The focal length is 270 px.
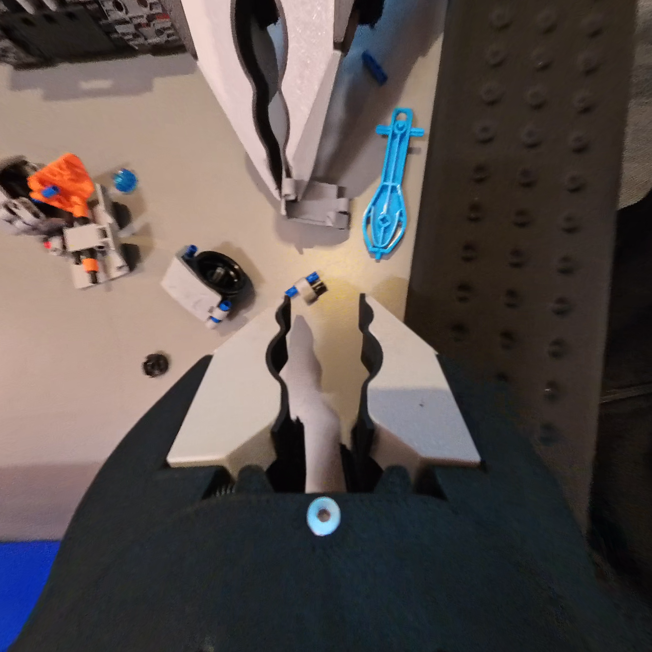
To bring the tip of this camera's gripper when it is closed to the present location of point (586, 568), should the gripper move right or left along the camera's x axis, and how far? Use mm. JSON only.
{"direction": "right", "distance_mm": 44}

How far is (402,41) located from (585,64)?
0.344 ft

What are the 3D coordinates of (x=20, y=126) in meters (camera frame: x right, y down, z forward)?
(-0.235, -0.154, 0.211)

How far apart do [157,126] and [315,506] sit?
0.258 m

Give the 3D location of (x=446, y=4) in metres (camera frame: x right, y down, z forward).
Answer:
(0.078, -0.208, 0.177)

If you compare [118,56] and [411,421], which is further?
[118,56]

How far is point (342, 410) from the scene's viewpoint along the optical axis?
0.169 m

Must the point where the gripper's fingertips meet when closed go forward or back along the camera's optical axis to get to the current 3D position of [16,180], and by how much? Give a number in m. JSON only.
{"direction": "forward", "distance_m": 0.024}

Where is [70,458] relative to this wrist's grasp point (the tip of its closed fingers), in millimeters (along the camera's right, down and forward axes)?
(-178, 107, 38)

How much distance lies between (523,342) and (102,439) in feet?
0.882

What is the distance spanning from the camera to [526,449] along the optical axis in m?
0.064

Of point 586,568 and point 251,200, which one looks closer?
point 586,568

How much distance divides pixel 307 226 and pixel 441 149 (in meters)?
0.089

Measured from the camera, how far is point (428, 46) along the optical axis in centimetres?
17.7

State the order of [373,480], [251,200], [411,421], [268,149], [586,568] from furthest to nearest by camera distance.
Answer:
1. [251,200]
2. [373,480]
3. [268,149]
4. [411,421]
5. [586,568]

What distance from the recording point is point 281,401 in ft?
0.250

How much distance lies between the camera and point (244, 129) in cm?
13.0

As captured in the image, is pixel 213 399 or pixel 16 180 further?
pixel 16 180

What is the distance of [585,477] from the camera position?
13.3cm

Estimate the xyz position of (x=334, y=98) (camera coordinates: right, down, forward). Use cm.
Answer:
(0.6, -15.1, 18.2)

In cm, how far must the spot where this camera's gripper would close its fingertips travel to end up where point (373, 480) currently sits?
11.1

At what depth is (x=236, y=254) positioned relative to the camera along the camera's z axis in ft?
0.603

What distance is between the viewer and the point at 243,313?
18.1cm

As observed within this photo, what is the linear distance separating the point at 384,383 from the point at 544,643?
0.053 metres

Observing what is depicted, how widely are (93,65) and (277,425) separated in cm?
30.6

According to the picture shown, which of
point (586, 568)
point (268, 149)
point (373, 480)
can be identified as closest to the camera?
point (586, 568)

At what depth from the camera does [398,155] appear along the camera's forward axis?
0.164m
